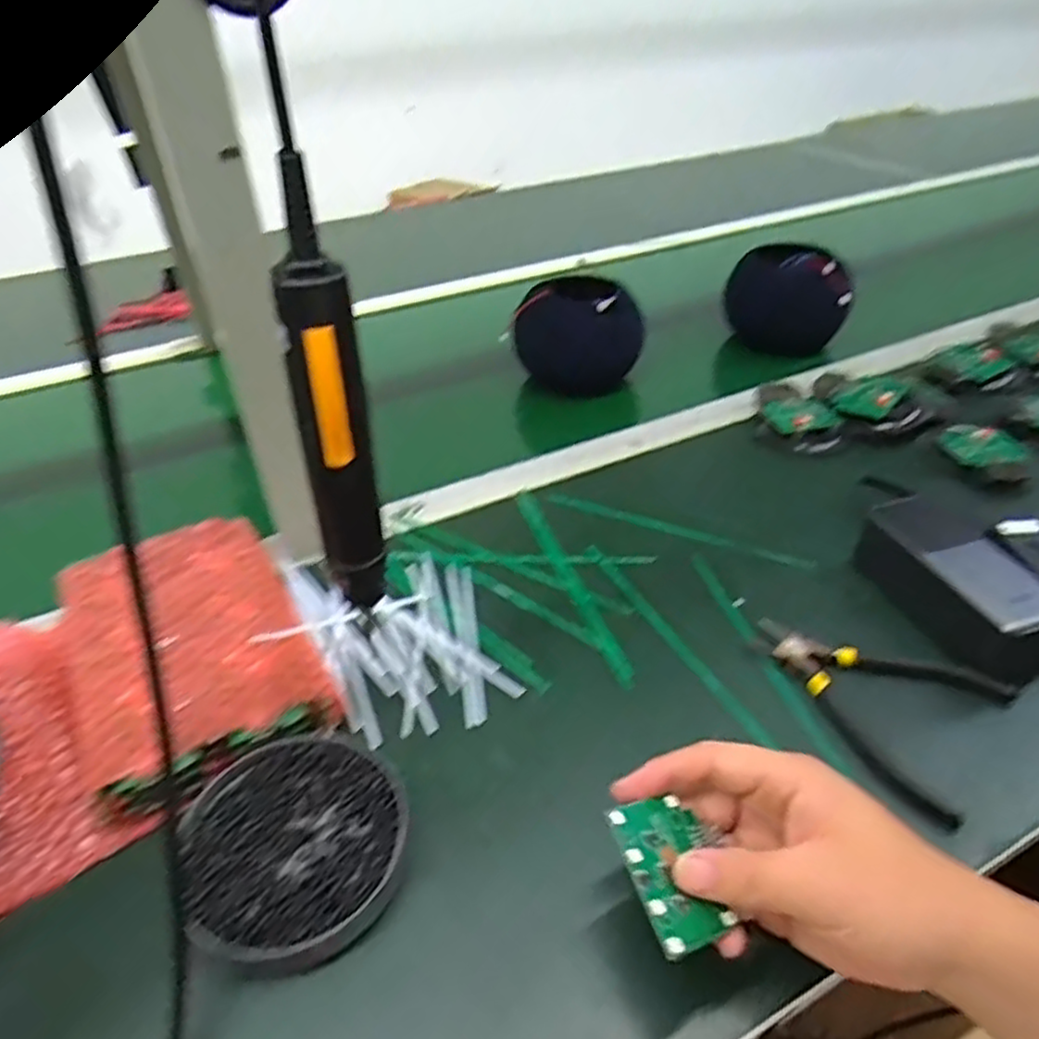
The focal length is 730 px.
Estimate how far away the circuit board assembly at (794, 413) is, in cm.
69.9
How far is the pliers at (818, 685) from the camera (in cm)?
45.2
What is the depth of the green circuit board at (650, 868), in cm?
31.8
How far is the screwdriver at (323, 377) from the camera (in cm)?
32.9
